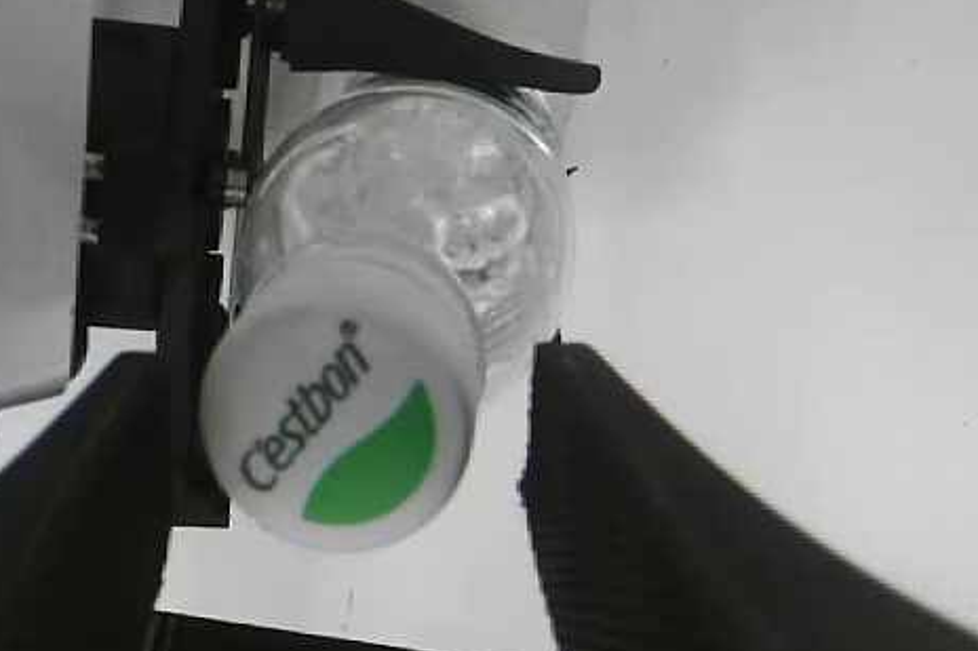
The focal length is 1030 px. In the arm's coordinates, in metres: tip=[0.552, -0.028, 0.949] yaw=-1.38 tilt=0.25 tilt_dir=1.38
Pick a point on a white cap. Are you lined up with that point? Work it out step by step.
White cap: at (342, 428)
Going straight down, the gripper lands at: (352, 422)
Gap right in the image ≈ 0.000 m
Gap up in the image ≈ 0.002 m
Image right, in the arm's axes = (cos(yaw), sin(yaw)) = (cos(-1.38), sin(-1.38)) = (0.190, -0.982)
Image up, in the arm's axes = (-sin(yaw), cos(yaw)) = (0.982, 0.190)
Move = gap right * image right + gap up * image up = 0.000 * (0.190, -0.982) + 0.002 * (0.982, 0.190) = (0.002, 0.000) m
Target = tip + move = (0.552, -0.028) + (0.002, 0.000) = (0.554, -0.028) m
Length of the move = sqrt(0.002^2 + 0.000^2) = 0.002 m
Lined up (within 0.02 m)? 0.002 < 0.02, so yes
